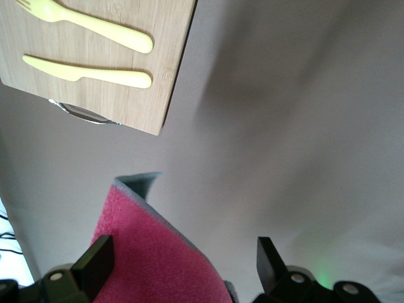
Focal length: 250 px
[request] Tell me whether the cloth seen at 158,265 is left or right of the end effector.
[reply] left
